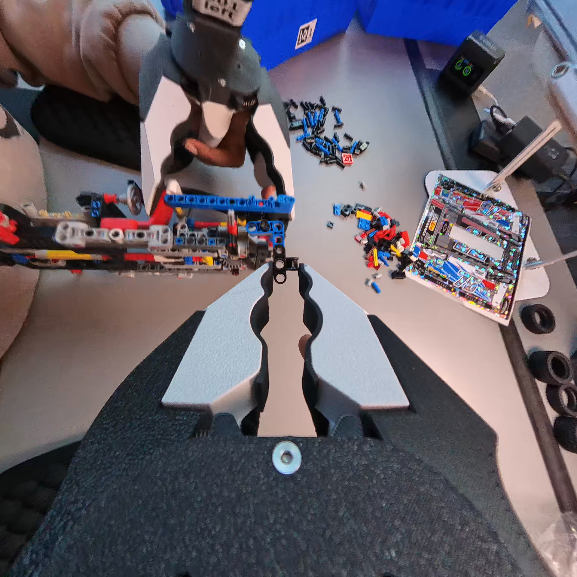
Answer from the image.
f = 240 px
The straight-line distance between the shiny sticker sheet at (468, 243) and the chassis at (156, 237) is forty-one centimetres.
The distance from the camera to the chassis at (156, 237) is eighteen centimetres.
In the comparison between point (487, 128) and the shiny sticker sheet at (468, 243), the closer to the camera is the shiny sticker sheet at (468, 243).
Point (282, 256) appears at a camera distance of fourteen centimetres.
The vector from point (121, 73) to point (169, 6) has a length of twenty-one centimetres.
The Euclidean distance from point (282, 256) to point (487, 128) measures fifty-two centimetres.
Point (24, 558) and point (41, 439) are twenty-seven centimetres apart.
